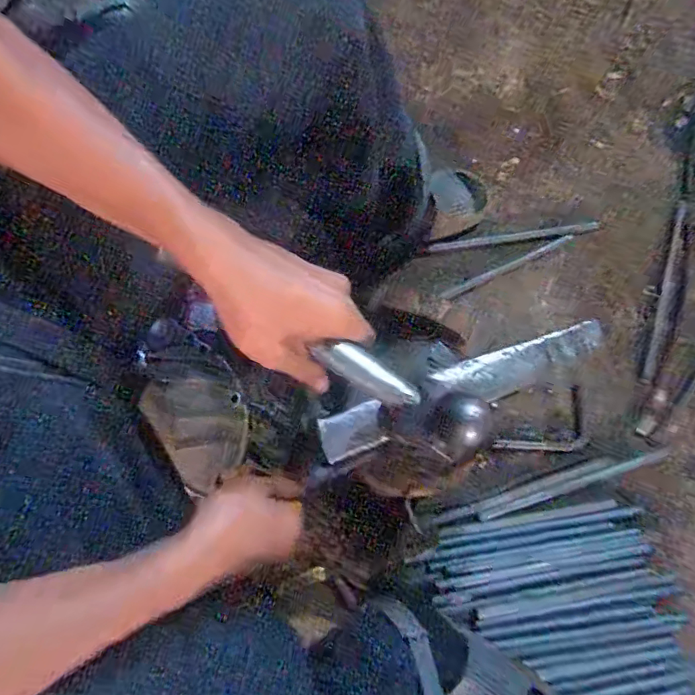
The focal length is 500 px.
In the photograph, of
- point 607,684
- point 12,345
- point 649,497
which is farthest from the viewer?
point 649,497

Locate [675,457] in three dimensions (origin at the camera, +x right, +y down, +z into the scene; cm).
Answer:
(54.5, 18.2, 83.2)

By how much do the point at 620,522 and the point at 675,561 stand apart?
0.093m

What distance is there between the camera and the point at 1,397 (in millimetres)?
313

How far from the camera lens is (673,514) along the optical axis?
81.0cm

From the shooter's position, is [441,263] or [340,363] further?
[441,263]

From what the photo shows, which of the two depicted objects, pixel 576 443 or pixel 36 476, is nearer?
pixel 36 476

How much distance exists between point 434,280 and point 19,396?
651 mm

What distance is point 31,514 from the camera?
12.46 inches

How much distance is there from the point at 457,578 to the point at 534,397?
0.308 m

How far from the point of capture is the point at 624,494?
0.824m

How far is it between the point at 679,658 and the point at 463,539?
35.0cm

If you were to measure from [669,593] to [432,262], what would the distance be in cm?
63.5

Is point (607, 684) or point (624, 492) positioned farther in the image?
point (624, 492)

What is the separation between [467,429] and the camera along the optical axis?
12.06 inches

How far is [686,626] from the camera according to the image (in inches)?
29.55

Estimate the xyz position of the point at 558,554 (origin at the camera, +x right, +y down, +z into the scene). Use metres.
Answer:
(0.331, 0.325, 0.785)

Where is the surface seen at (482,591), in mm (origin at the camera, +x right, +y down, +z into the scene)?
(200, 363, 744)

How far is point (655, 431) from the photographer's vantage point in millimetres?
842

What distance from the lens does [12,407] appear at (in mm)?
318

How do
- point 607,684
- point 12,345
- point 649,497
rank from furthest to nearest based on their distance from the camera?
point 649,497 > point 607,684 > point 12,345

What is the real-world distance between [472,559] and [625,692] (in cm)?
26.7

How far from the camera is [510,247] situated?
86.9cm
